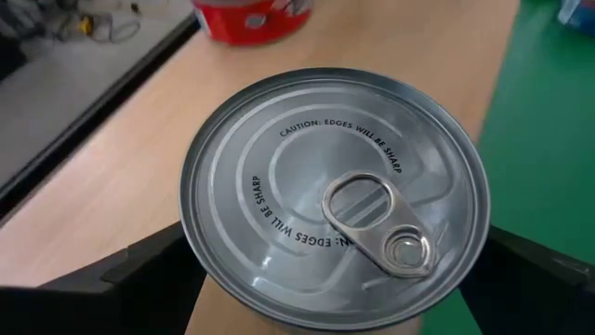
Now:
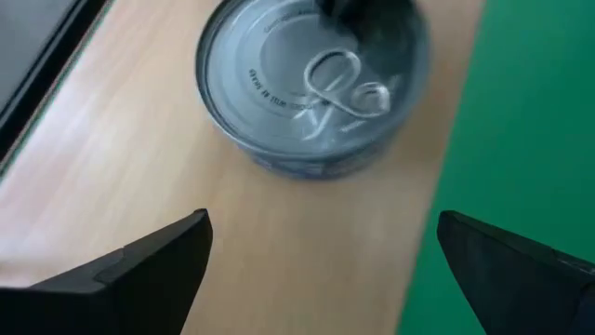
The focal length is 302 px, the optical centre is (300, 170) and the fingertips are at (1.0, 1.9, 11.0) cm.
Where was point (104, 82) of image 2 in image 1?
[125, 148]
